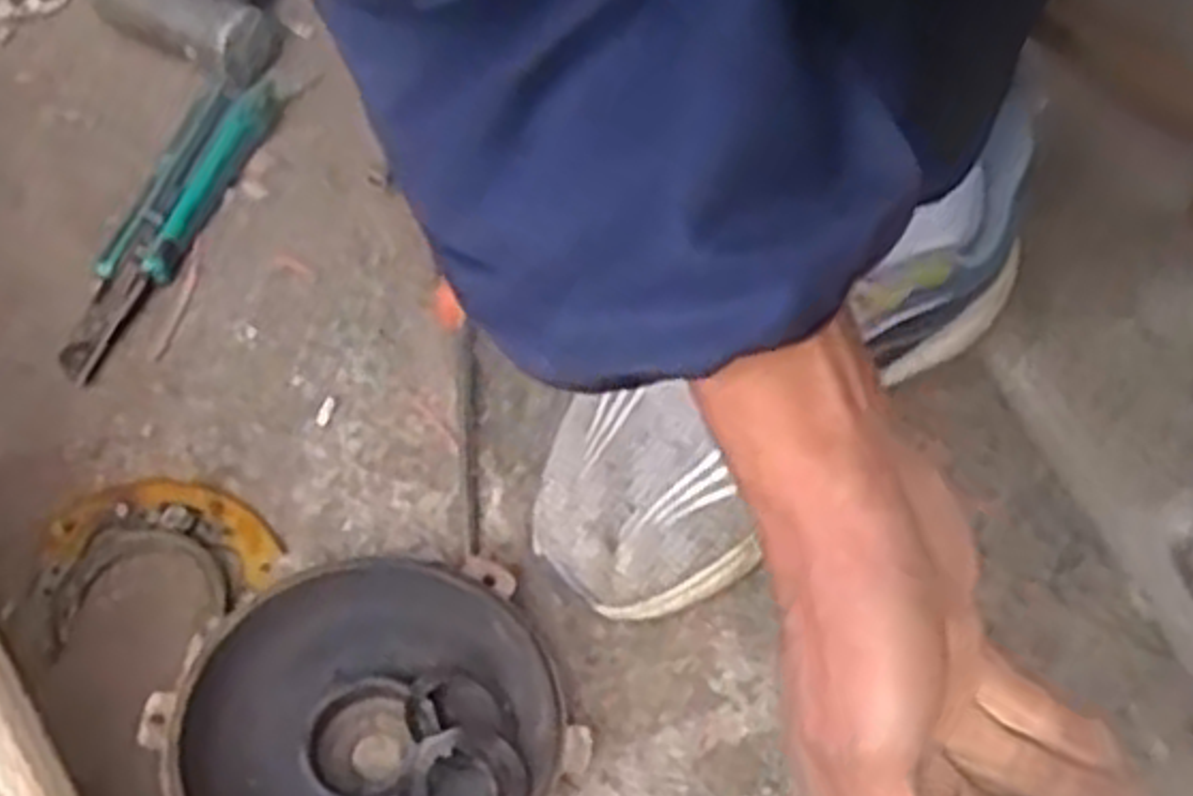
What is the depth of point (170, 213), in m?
0.65
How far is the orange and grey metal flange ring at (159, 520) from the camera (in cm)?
58.6
